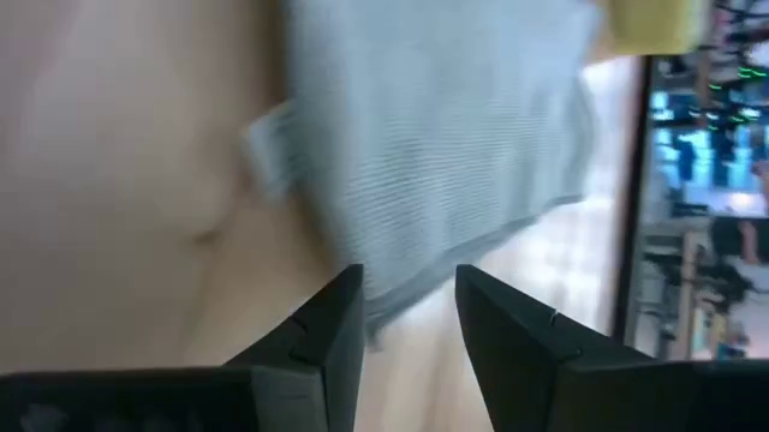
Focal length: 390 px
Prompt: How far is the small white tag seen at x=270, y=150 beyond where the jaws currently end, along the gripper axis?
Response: Approx. 1.4cm.

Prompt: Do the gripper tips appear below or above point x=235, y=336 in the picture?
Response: The gripper tips appear above point x=235, y=336 in the picture.

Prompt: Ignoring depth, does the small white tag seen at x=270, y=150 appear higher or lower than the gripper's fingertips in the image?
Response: In the image, the small white tag seen at x=270, y=150 appears higher than the gripper's fingertips.

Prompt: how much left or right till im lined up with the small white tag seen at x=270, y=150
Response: Around 4.2cm to the left.

